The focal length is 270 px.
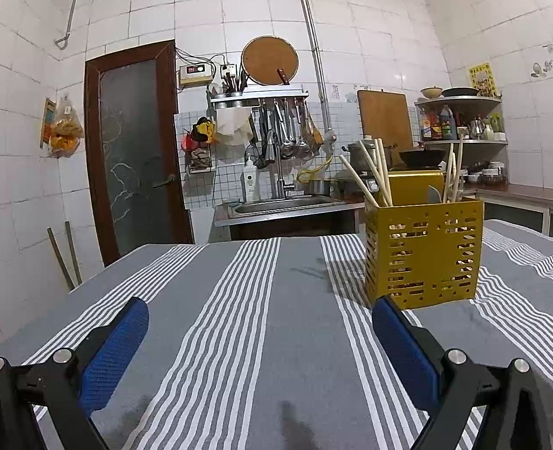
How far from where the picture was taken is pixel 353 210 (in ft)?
3.901

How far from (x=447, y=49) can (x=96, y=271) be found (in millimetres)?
3369

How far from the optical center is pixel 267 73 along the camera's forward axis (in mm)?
1526

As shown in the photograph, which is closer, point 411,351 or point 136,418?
point 411,351

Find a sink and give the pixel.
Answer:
(285, 205)

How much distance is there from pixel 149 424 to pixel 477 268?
0.395 meters

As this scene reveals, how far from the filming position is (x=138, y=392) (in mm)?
185

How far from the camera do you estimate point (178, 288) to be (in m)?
0.412

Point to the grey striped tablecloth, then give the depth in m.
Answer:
(241, 317), 0.317 m

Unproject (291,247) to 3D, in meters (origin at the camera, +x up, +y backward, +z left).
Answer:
(-0.047, -0.587, -0.032)

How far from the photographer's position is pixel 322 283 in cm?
40.0

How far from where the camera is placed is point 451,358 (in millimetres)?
62

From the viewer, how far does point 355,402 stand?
0.565 feet

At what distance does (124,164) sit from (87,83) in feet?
2.196

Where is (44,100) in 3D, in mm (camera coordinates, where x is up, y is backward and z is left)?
(808, -1116, 1463)

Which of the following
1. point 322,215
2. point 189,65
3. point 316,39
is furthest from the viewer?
point 316,39

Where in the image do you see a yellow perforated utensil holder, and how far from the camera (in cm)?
[424, 254], 28.5 cm

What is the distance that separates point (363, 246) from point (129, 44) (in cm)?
186.0

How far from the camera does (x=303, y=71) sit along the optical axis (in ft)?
5.194

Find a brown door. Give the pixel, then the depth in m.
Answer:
(135, 150), 1.481 m

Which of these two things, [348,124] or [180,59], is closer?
[180,59]
